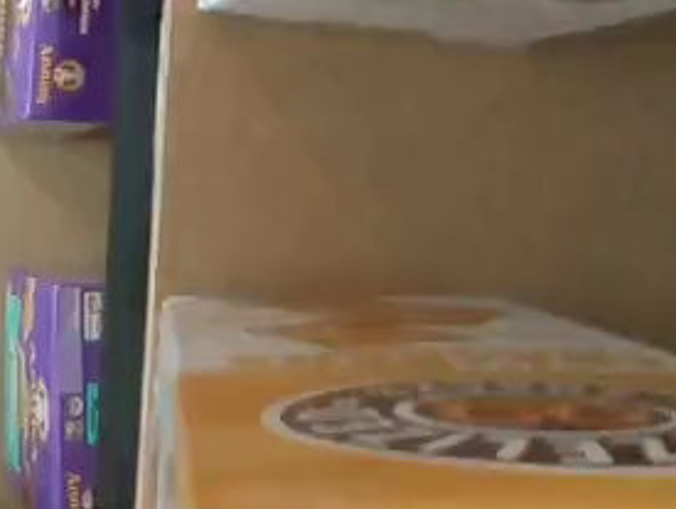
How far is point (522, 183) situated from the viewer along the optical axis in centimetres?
34.5

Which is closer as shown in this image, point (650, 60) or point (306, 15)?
point (306, 15)

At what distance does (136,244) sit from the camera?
355mm

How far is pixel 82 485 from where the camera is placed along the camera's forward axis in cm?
78.3

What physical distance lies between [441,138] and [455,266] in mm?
29

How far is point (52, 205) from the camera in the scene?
3.220 feet

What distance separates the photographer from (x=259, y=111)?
1.070ft

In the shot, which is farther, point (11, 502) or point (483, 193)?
point (11, 502)

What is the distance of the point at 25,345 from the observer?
86.5 cm

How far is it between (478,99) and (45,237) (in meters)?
0.680

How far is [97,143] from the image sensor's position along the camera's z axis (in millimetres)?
988

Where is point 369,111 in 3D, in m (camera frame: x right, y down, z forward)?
(0.007, -0.032, 0.333)

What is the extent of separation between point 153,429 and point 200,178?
5.6 centimetres

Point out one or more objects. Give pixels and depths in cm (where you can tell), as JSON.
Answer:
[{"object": "round logo", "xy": [551, 424]}, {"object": "wooden board", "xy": [426, 168], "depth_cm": 33.8}]

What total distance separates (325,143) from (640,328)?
0.088 metres

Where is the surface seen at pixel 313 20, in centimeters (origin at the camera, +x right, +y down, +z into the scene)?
(-0.5, -5.0, 31.9)

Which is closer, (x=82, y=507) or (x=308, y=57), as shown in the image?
(x=308, y=57)

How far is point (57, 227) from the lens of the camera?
0.983m
